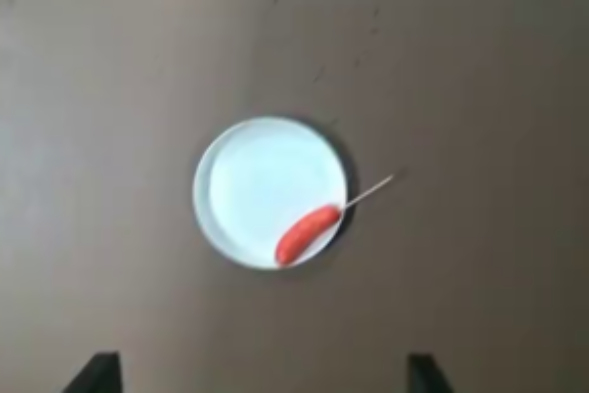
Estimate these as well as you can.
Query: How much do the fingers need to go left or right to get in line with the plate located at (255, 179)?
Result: For the plate located at (255, 179): 0.040 meters left.
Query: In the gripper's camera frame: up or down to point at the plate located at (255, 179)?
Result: Go up to aim at the plate located at (255, 179).
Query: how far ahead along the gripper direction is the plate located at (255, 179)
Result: 0.436 meters from the fingertips.
